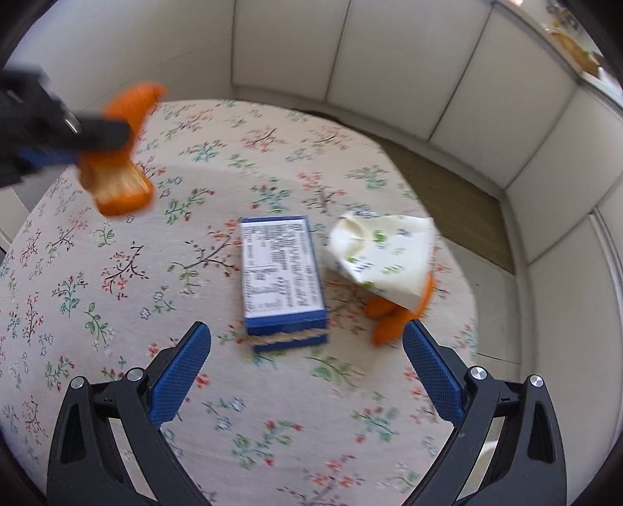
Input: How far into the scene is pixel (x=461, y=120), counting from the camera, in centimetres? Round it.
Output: Approximately 60 cm.
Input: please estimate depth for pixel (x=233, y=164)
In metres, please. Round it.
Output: I'd say 0.24 m.
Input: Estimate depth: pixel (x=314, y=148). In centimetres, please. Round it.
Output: Looks like 28 cm.
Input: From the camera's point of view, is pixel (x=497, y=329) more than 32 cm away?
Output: Yep
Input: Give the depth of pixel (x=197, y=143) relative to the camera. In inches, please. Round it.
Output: About 10 in from the camera.
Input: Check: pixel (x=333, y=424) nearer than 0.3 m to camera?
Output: Yep
